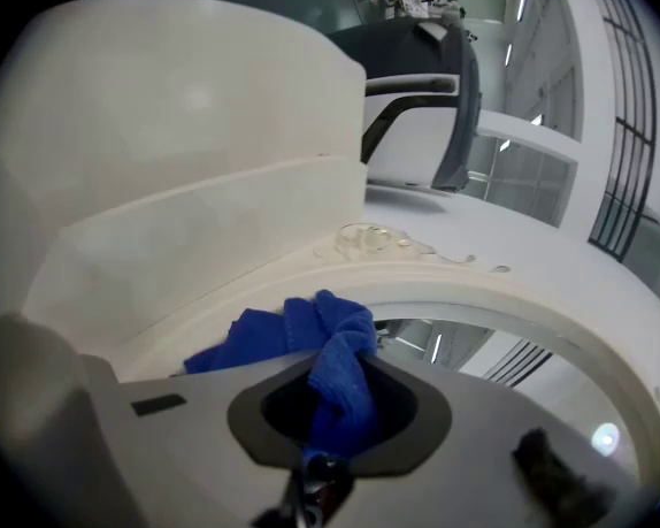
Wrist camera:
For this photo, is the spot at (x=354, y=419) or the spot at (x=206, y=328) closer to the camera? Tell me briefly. The spot at (x=354, y=419) is the nearer one.
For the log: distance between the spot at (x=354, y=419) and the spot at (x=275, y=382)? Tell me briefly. Straight line: 0.042 meters.
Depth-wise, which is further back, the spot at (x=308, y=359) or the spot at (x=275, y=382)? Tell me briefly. The spot at (x=308, y=359) is deeper.
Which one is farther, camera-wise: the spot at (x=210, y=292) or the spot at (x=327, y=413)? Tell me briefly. That would be the spot at (x=210, y=292).
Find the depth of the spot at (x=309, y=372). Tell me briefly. It's 0.078 meters away.
